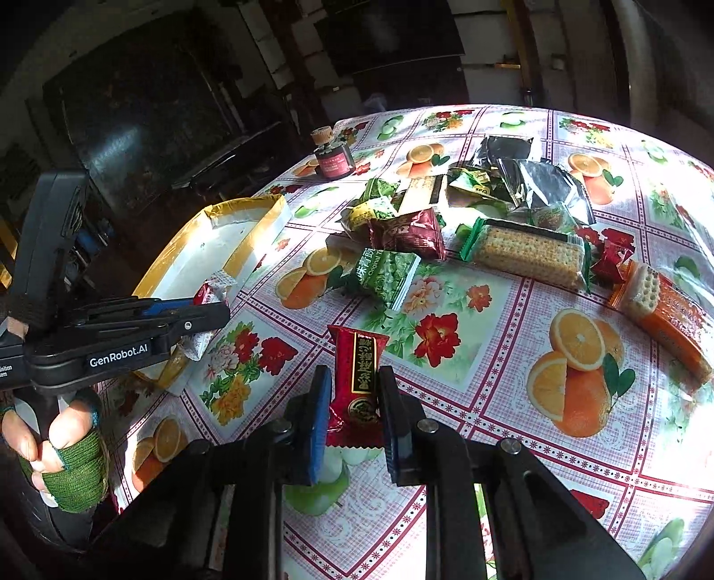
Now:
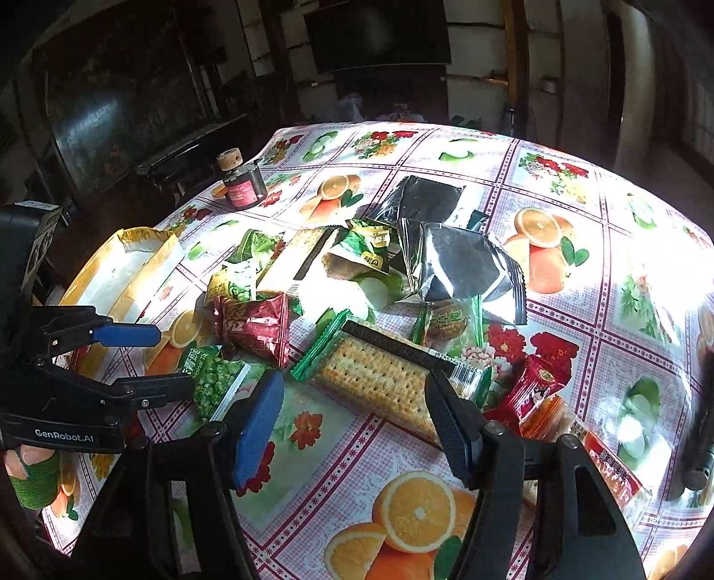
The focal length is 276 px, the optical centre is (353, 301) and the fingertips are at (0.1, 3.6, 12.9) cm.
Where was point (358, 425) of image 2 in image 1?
[517, 286]
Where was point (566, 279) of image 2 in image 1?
[612, 194]
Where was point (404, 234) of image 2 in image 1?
[502, 169]
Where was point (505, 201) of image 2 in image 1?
[558, 150]
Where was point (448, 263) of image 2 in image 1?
[539, 184]
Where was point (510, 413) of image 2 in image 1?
[609, 263]
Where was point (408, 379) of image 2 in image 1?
[543, 244]
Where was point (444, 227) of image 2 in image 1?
[529, 161]
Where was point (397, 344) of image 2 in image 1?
[527, 227]
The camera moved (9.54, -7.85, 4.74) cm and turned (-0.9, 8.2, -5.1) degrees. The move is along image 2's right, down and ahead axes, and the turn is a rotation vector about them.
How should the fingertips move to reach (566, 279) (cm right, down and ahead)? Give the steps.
In image 1: (612, 194)
Lens distortion: too large to triangulate
Estimated depth: about 17.4 cm
Right of the camera: about 17.3 cm
Down from the camera: about -1.8 cm
Offset = (right, down, depth) - fingertips = (17.3, -1.8, 17.4) - (0.1, 3.6, 12.9) = (17.2, -5.4, 4.5) cm
Between the fingers? no
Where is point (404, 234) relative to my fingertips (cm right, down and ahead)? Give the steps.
In image 1: (502, 169)
Lens distortion: too large to triangulate
Estimated depth: about 20.6 cm
Right of the camera: about 3.9 cm
Down from the camera: about -5.2 cm
Offset = (right, down, depth) - fingertips = (3.9, -5.2, 20.6) - (0.1, 3.6, 12.9) = (3.8, -8.8, 7.7) cm
Between the fingers? no
